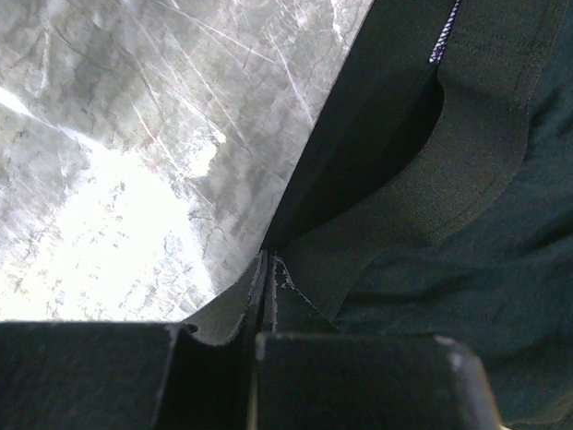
<question>What's the range from the camera to the point at (475, 13), in cm?</question>
<answer>14.2 centimetres</answer>
<question>What's the range from the camera to the point at (562, 120), in cm?</question>
<answer>15.0 centimetres</answer>
<question>What's the range from the camera to the point at (159, 280), in cm?</question>
<answer>15.6 centimetres</answer>
<question>What's the range from the camera to the point at (151, 268), in cm?</question>
<answer>15.4 centimetres</answer>
<question>What's the range from the camera to the point at (419, 72), in cm?</question>
<answer>14.5 centimetres</answer>
